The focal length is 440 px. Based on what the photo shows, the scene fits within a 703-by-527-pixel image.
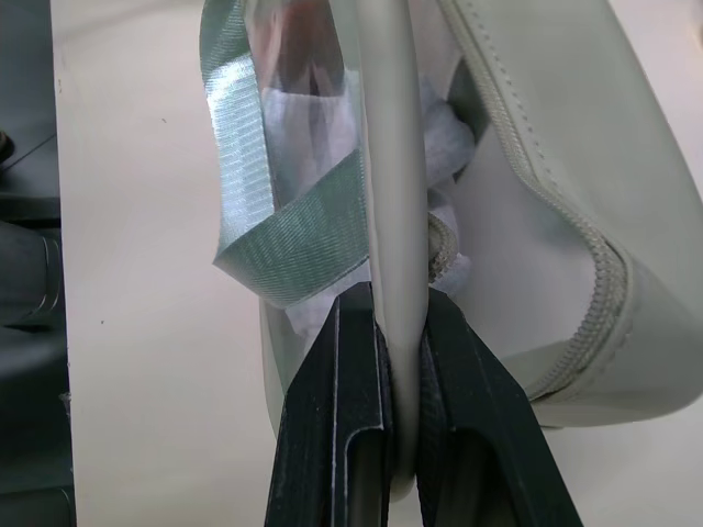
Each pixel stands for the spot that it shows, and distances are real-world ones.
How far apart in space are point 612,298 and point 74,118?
278mm

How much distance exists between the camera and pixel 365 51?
0.228 feet

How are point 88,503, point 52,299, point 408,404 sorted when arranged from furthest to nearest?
1. point 52,299
2. point 88,503
3. point 408,404

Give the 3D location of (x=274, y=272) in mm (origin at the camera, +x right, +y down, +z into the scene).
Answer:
(-20, 3, 124)

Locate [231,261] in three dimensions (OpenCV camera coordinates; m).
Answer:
(-0.035, 0.000, 0.132)

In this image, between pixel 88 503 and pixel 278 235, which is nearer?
pixel 278 235

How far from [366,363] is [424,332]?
0.038 ft

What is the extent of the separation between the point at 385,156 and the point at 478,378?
36 millimetres

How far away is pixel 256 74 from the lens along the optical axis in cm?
16.5

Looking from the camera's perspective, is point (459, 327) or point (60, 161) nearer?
point (459, 327)

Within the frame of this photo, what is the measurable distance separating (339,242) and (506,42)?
2.30 inches

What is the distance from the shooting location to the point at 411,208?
6.8 cm

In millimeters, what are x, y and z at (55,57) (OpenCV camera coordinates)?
(-174, -123, 257)

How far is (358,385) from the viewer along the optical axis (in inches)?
2.38

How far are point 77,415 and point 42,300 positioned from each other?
0.244 m

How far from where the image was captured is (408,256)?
0.067m

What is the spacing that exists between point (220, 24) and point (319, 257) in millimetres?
116

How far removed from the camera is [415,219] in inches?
2.67

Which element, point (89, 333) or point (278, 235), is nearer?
point (278, 235)

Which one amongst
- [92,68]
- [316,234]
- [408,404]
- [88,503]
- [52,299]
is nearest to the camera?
[408,404]

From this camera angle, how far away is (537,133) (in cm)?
8.8

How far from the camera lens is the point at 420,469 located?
0.066m

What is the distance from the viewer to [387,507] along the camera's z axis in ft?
0.200
